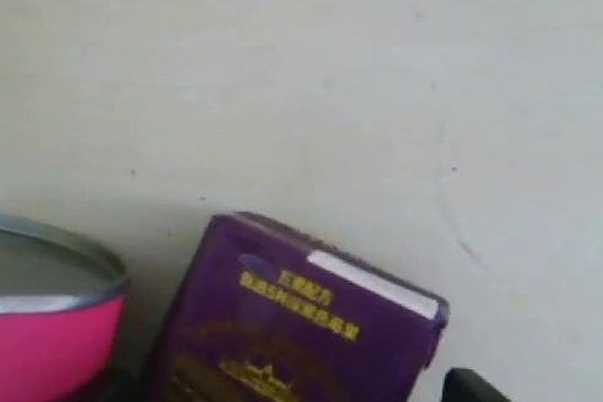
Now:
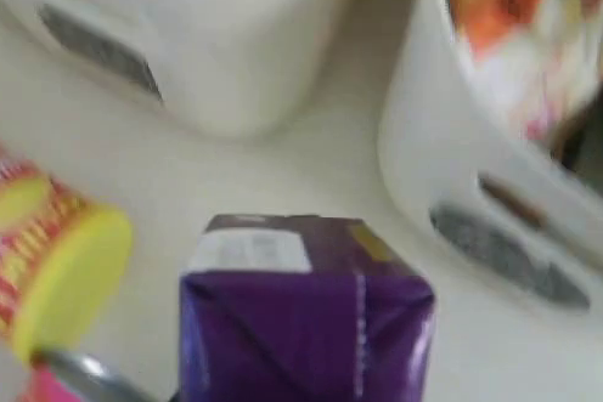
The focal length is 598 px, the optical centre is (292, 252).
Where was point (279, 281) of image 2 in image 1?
moved
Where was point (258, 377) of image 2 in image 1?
moved
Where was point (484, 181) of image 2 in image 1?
out of view
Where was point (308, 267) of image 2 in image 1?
moved
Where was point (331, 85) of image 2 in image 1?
out of view
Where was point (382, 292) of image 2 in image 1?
moved
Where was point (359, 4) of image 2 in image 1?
out of view
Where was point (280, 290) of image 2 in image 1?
moved
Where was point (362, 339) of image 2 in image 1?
moved
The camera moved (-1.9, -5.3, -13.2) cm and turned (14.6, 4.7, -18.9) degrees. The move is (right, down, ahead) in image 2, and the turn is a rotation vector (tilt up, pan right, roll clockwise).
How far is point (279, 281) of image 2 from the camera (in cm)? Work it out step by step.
Same point in image 1: it moved, so can't triangulate
Depth ≈ 6.9 cm
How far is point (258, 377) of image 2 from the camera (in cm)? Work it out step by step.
Same point in image 1: it moved, so can't triangulate
Depth ≈ 7.0 cm
